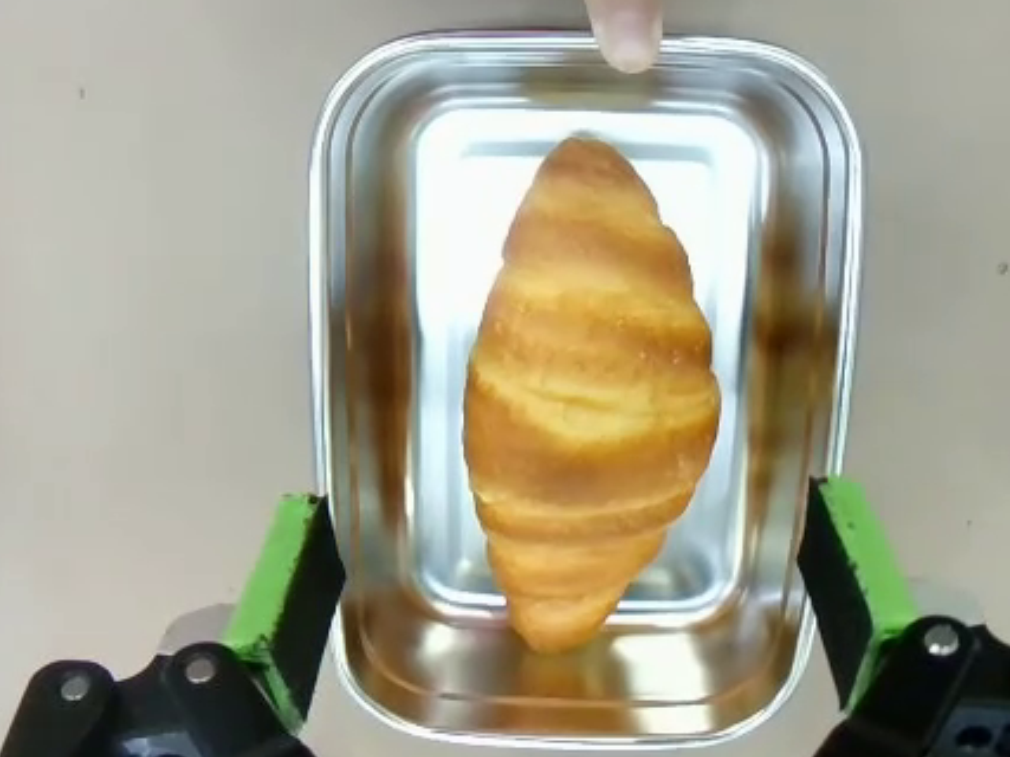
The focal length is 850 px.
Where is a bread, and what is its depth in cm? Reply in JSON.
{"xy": [587, 386], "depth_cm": 20.6}
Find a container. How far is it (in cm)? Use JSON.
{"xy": [355, 280], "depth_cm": 21.8}
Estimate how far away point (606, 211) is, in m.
0.215
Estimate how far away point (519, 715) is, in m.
0.219
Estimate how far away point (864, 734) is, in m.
0.086
